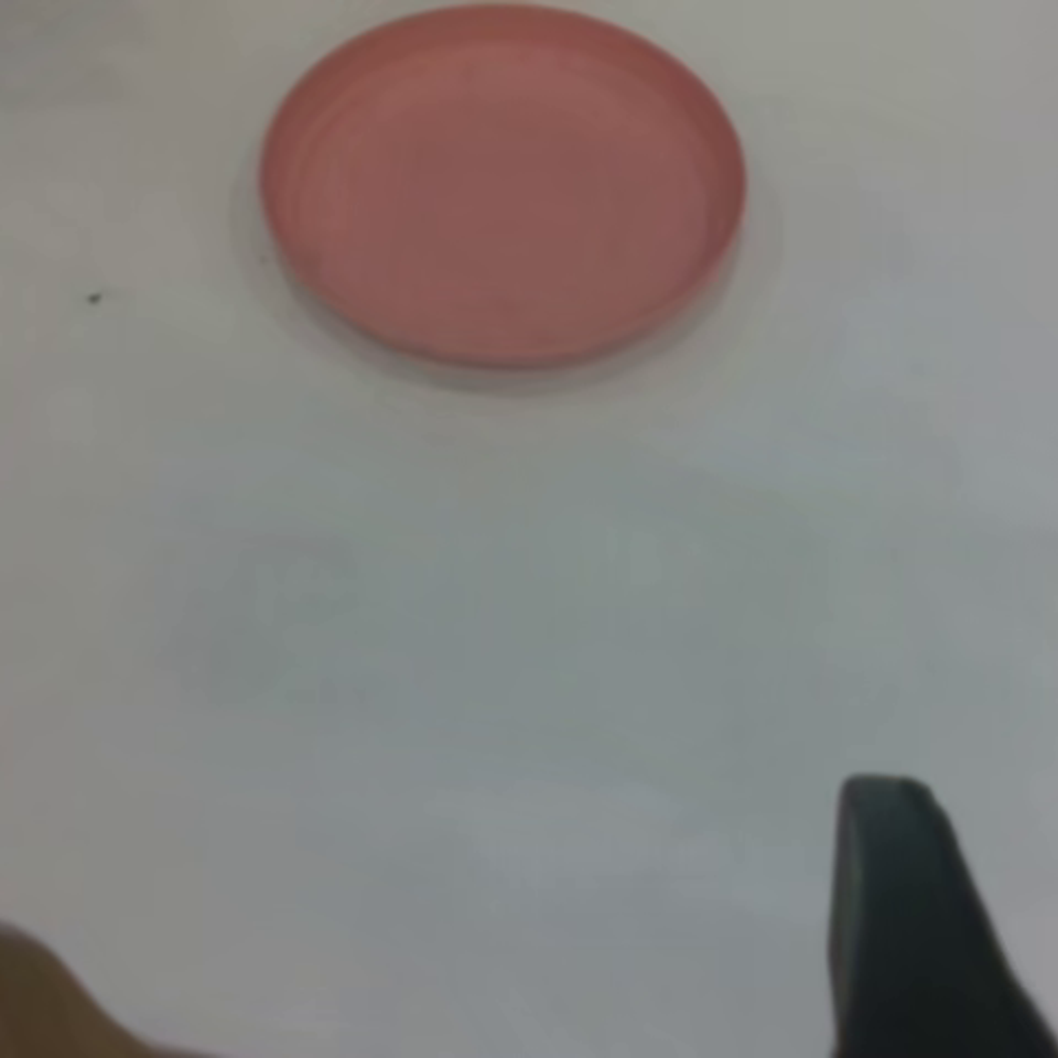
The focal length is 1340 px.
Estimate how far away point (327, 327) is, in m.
0.54
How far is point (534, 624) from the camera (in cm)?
47.5
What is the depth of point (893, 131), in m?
0.61
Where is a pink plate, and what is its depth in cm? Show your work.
Position in the image: (505, 186)
Opposite edges: (261, 175), (743, 196)
Size in pixels = √((743 − 261)² + (196 − 175)²) = 482 px
Physical size ≈ 20.1 cm
Distance = focal length × physical size / size in pixels = 1340 × 20.1 / 482 = 55.9 cm
